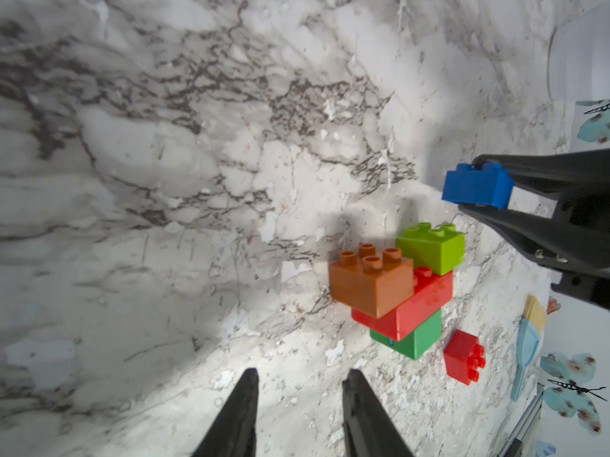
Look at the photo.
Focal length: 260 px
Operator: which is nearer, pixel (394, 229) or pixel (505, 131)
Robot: The nearer one is pixel (394, 229).
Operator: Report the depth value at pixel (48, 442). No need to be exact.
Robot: It's 8 cm away.
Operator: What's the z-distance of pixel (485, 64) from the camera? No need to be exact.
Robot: Depth: 25 cm.
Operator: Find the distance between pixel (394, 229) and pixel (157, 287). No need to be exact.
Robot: Around 15 cm.
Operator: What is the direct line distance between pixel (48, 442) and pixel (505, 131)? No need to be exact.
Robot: I get 41 cm.
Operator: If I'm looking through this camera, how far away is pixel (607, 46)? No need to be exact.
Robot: Roughly 32 cm from the viewpoint.
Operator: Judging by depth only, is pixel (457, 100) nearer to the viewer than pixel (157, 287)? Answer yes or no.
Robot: no
